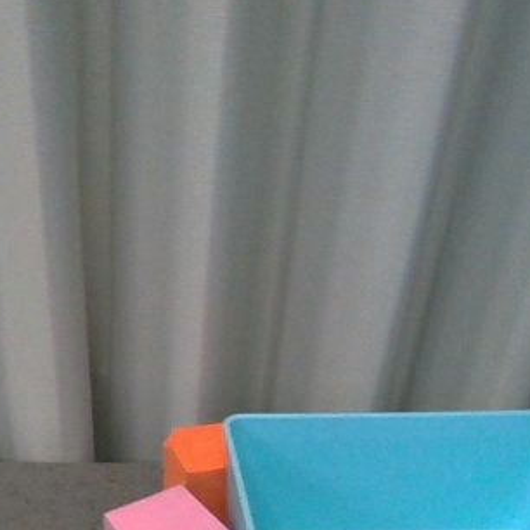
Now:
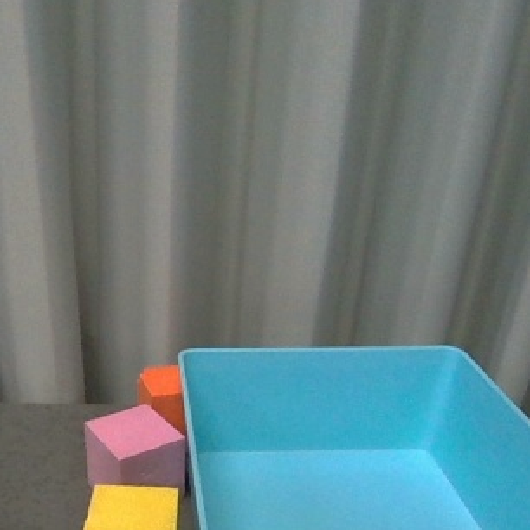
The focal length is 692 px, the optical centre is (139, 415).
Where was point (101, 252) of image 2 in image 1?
[116, 279]
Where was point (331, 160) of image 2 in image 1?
[415, 170]
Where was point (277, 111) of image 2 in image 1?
[344, 107]
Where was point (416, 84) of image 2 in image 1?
[521, 73]
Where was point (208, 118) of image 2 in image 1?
[256, 115]
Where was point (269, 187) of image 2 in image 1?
[328, 202]
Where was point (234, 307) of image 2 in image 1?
[276, 344]
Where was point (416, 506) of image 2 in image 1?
out of view
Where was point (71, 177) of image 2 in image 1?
[82, 188]
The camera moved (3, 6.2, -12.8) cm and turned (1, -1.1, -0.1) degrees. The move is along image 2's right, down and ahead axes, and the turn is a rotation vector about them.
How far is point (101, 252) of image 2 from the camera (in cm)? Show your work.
Same point in image 1: (116, 279)
Lens distortion: small
Corrected for the turn = (116, 279) rotated by (-1, 1.1, 0.1) degrees = (130, 292)
Parallax in y = 292 - 252 = 40 px
Pixels from centre = 292 - 415 = -123 px
Depth = (focal length * move down - pixels from centre * move ahead) / parallax = (692 * 6.2 - (-123) * (-12.8)) / 40 = (4290.4 - 1574.4) / 40 = 2716 / 40 = 67.9 cm
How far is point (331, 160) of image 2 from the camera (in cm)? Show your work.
Same point in image 1: (415, 170)
Lens distortion: small
Corrected for the turn = (415, 170) rotated by (-1, 1.1, 0.1) degrees = (429, 182)
Parallax in x = 429 - 331 = 98 px
Pixels from centre = 429 - 139 = 290 px
Depth = (focal length * move right - pixels from centre * move ahead) / parallax = (692 * 3 - 290 * (-12.8)) / 98 = (2076 - (-3712)) / 98 = 5788 / 98 = 59.1 cm
